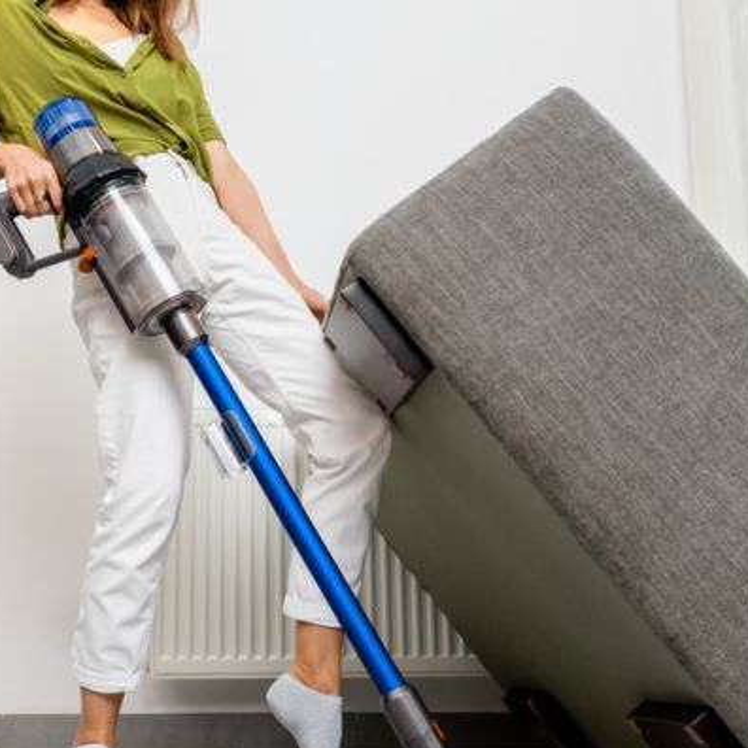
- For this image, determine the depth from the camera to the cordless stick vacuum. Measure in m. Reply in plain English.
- Estimated at 2.43 m.
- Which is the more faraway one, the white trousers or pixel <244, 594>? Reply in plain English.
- Pixel <244, 594> is more distant.
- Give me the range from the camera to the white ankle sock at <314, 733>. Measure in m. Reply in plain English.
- That's 2.51 m.
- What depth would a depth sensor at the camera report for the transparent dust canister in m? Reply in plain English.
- Its depth is about 2.43 m.
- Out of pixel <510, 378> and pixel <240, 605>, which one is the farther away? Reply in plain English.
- Pixel <240, 605> is farther.
